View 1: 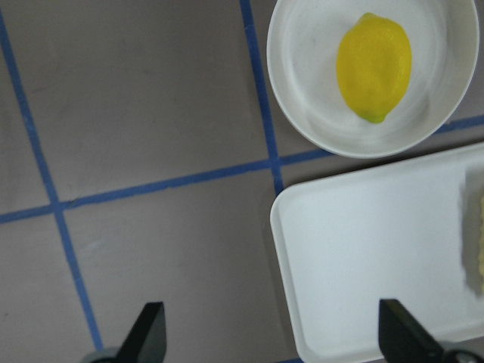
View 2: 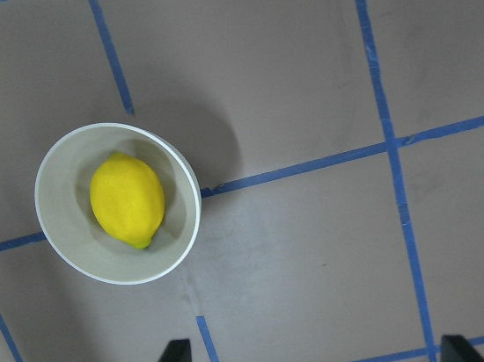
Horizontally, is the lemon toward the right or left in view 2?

Left.

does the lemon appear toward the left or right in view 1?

Right.

